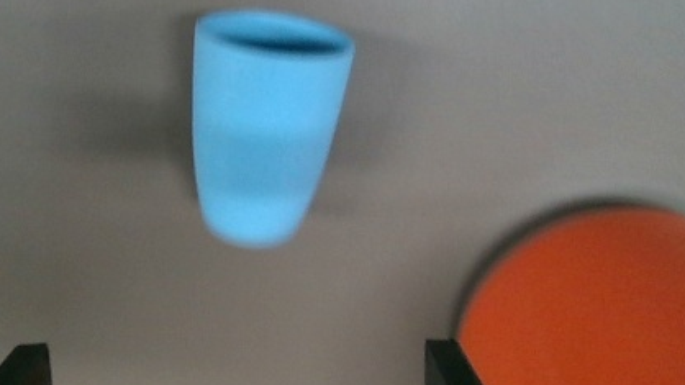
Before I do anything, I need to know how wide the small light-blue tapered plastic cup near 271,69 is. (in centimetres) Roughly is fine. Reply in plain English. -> Best guess: 7 cm.
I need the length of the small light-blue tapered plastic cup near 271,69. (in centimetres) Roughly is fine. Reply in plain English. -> 12 cm.
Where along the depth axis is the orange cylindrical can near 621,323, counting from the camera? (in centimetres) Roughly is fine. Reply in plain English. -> 28 cm.
